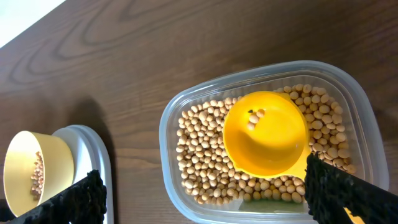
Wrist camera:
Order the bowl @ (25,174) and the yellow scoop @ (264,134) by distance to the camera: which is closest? the yellow scoop
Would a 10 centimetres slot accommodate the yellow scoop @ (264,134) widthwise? yes
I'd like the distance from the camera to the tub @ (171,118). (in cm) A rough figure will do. about 19 centimetres
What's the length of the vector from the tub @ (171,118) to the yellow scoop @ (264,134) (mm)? about 86 millimetres
